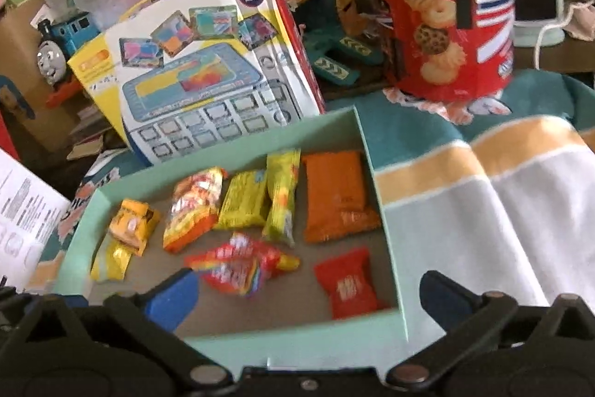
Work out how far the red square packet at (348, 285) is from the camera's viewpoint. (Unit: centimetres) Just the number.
26.6

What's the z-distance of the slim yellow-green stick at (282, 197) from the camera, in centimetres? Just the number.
34.2

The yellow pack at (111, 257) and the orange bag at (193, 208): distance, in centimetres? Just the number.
13.9

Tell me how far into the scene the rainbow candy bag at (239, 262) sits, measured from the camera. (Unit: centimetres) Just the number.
30.2

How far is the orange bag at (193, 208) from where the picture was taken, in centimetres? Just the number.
36.2

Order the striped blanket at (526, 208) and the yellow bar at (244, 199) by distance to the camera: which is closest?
striped blanket

